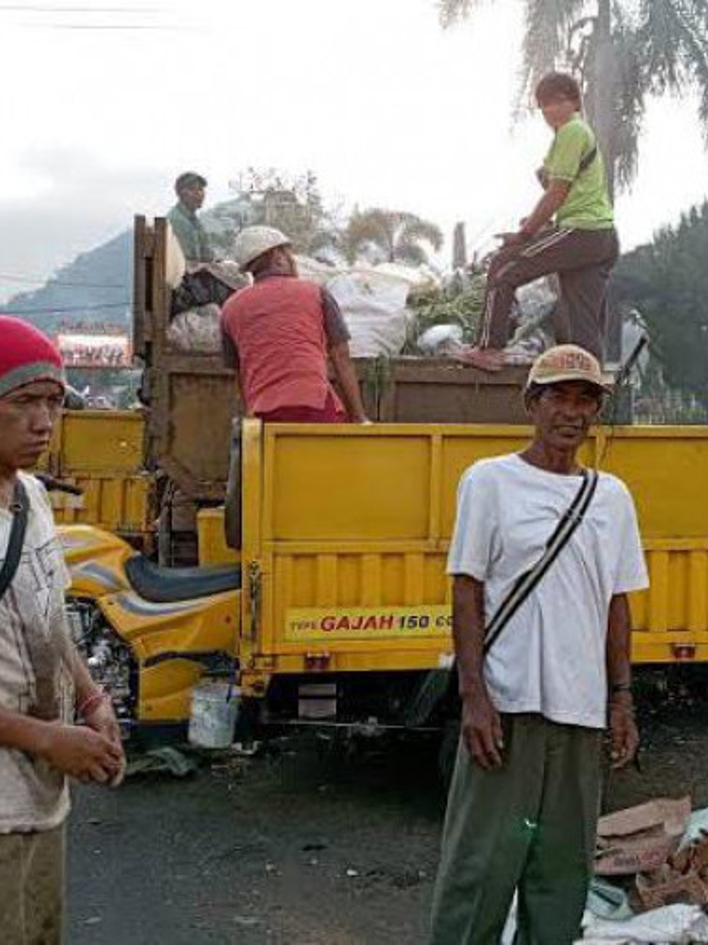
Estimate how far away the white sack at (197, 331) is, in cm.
659.0
